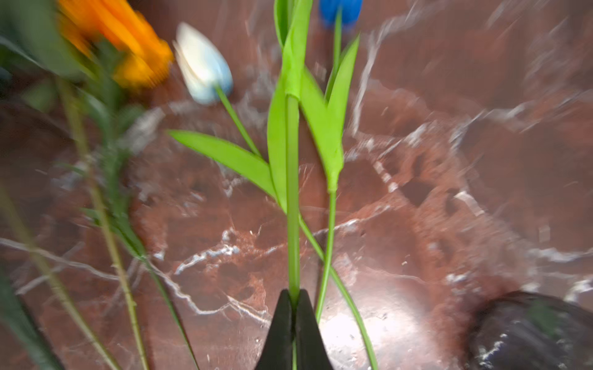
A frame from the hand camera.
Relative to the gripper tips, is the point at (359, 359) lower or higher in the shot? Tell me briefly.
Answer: In the shot, the point at (359, 359) appears lower than the gripper tips.
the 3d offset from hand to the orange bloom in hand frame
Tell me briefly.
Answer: Estimate: 4.8 inches to the left, 4.5 inches up and 3.8 inches forward.
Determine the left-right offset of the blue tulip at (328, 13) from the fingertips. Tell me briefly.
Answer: Probably 1.2 inches to the right.
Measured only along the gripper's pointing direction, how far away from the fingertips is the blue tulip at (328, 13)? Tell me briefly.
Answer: About 5.8 inches along the axis.
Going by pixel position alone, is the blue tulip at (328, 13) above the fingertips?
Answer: Yes.
